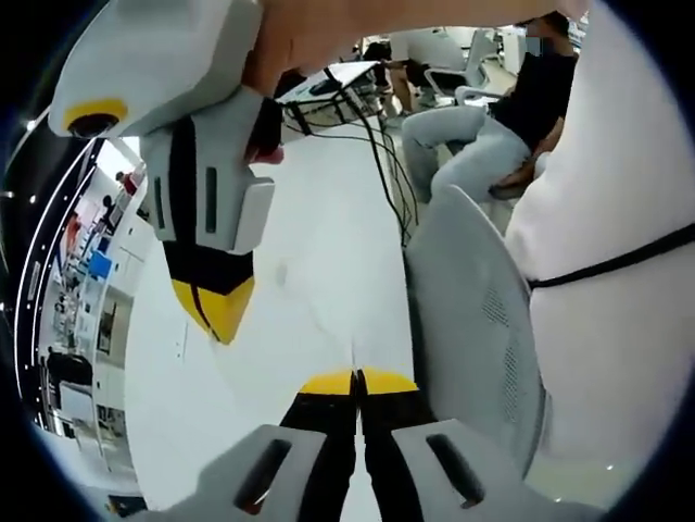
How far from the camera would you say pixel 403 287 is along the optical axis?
0.364 meters

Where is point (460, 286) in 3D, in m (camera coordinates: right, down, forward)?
(0.128, 0.029, 0.254)

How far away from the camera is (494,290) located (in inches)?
8.09

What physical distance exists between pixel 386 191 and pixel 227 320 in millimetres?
419

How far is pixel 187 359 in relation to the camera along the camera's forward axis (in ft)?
1.448

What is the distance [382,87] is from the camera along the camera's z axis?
6.296ft

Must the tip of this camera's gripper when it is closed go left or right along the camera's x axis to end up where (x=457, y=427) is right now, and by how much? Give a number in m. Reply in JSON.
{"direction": "right", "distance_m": 0.033}

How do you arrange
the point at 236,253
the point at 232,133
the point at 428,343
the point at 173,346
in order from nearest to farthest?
1. the point at 232,133
2. the point at 236,253
3. the point at 428,343
4. the point at 173,346

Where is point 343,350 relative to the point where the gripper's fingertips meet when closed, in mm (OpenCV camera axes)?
(-14, 91, 224)

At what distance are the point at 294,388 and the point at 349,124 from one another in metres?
0.727

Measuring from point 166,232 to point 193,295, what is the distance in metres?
0.037

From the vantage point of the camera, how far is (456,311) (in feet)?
0.855

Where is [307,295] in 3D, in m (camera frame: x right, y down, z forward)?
(-0.085, 0.061, 0.414)

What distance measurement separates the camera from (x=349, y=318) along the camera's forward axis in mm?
371

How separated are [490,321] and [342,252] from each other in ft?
0.949

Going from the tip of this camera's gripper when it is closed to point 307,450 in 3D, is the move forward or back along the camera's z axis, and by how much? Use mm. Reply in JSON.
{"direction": "back", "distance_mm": 81}

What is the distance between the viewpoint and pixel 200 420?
0.354 m

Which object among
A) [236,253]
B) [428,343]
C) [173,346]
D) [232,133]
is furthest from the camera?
[173,346]

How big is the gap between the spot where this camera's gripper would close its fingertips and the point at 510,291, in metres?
0.169

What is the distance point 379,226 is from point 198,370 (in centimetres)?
53.7

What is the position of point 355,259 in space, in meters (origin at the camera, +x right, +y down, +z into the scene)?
(0.003, -0.005, 0.416)

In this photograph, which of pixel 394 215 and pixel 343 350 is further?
pixel 394 215

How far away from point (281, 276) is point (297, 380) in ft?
0.679

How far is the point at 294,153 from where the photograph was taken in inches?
25.95

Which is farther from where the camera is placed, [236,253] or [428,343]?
[428,343]

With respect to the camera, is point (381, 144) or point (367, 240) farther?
point (381, 144)

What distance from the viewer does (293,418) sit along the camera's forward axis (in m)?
0.062
